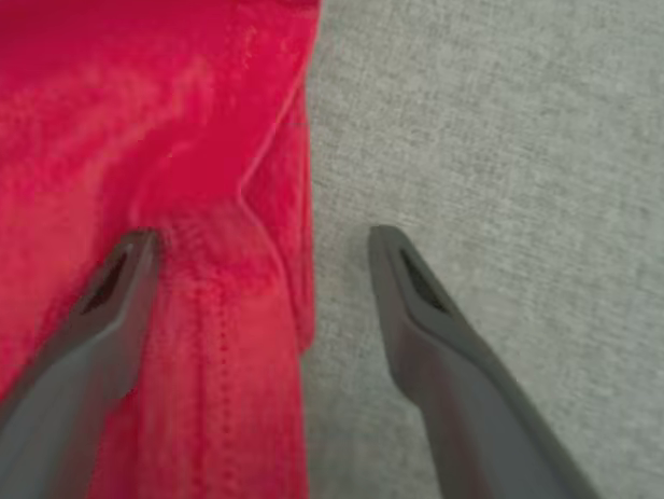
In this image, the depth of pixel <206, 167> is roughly 98 mm.
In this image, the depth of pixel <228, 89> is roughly 101 mm.
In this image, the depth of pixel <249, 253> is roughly 95 mm.
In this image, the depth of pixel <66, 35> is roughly 93 mm.
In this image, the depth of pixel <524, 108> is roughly 120 mm.
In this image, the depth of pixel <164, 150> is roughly 98 mm.
